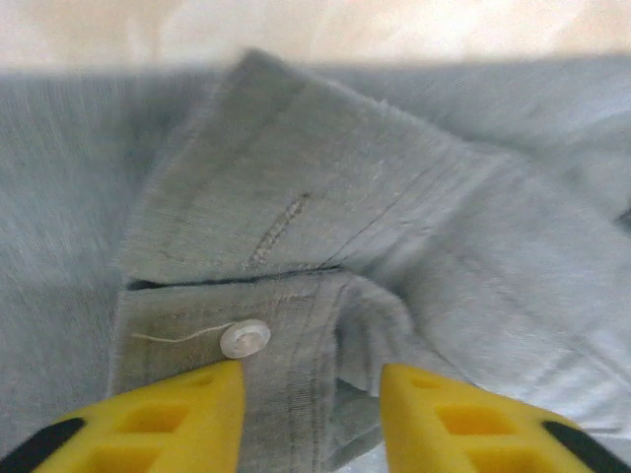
**If I wanted my jaws lined up with the buttoned cuff @ <287, 236>, how far would I slide sideways? Report lengths in centimetres.**
Left: 0.6 cm

**side-to-side offset of the white button @ <244, 337> from fingertips
Report lengths in centimetres.**
Left: 1.6 cm

**In this picture, how far from the camera is the white button @ <244, 337>? Report lengths in centimetres.**
9.1 cm

